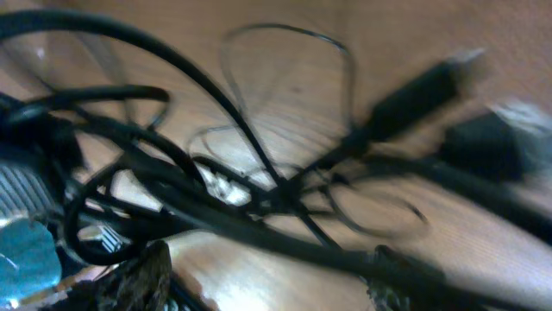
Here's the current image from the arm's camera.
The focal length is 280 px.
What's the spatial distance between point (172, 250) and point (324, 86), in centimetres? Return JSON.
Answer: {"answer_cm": 39.8}
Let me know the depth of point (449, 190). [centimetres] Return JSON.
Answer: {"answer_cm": 22.3}
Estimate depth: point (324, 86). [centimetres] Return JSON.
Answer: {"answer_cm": 27.4}
